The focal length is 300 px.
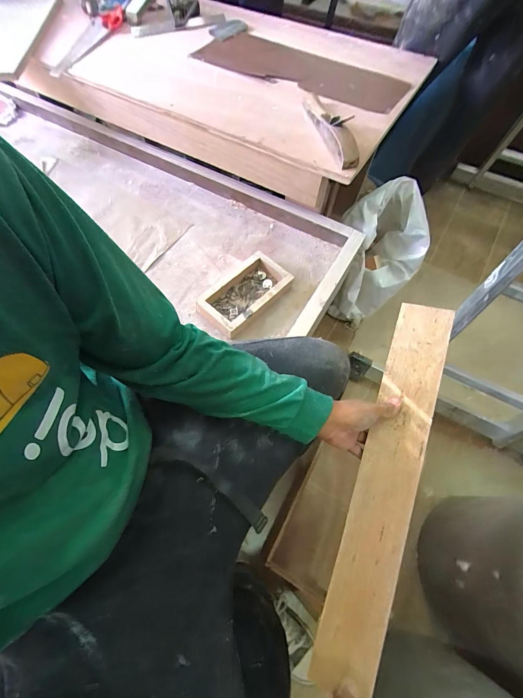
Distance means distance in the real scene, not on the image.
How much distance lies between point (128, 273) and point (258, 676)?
64.1 cm

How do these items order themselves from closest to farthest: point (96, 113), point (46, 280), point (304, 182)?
point (46, 280) < point (304, 182) < point (96, 113)

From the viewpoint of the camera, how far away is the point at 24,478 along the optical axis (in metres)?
0.224

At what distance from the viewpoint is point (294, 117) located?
76.9cm

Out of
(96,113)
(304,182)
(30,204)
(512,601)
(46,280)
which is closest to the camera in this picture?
(30,204)

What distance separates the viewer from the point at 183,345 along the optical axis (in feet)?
1.273

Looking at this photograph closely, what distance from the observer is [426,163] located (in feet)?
4.078

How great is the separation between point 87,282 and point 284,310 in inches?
20.82

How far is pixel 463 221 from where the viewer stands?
147.2cm

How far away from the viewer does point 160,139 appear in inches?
33.23

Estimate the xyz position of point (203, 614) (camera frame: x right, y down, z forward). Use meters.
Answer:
(-0.075, 0.328, 0.363)

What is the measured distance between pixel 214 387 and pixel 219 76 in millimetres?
945

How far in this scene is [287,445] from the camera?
476 millimetres

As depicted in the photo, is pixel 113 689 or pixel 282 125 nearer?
pixel 113 689

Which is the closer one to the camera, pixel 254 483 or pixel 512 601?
pixel 254 483

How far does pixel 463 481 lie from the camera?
93.7 centimetres

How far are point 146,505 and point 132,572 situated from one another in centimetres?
7.9

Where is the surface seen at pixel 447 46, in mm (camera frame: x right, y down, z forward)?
(542, -899, 934)

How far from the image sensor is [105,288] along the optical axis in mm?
266

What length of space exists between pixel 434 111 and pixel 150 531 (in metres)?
1.545

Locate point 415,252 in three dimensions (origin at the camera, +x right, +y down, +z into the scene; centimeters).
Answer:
(41.6, -26.6, 86.2)

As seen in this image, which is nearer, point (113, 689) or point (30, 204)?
point (30, 204)

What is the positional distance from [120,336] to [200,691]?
408mm
